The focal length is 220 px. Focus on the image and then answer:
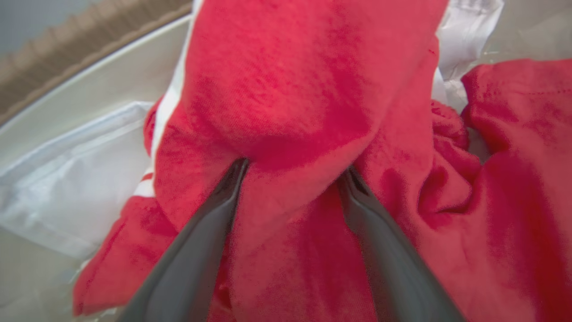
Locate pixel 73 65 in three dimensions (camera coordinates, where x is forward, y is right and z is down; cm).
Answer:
(6.9, -7.2, -2.9)

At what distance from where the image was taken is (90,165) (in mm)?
87

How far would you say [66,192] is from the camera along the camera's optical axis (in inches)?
3.29

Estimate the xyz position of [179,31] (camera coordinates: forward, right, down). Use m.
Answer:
(0.081, -0.041, -0.046)

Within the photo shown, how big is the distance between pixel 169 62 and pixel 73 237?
0.088m

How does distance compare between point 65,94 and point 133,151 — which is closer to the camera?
point 65,94

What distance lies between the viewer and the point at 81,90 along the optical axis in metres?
0.074

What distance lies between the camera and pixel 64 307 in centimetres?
8.6

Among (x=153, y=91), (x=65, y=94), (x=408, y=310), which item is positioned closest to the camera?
(x=408, y=310)

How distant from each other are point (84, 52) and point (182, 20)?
35mm

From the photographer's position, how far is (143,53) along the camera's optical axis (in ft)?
0.259

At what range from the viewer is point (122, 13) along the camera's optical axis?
0.068 meters

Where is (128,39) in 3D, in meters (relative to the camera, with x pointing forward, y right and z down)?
(0.073, -0.055, -0.039)

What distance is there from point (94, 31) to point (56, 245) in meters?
0.090

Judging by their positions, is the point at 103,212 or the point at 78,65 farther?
the point at 103,212

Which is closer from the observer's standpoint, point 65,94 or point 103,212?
point 65,94

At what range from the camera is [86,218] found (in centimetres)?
9.1

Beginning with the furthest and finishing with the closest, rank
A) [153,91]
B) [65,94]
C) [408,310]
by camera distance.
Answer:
1. [153,91]
2. [65,94]
3. [408,310]

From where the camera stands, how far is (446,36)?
117mm

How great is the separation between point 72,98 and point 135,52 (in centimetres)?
2.8

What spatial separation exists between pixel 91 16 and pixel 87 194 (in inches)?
2.73

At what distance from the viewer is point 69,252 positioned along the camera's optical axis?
0.091 m
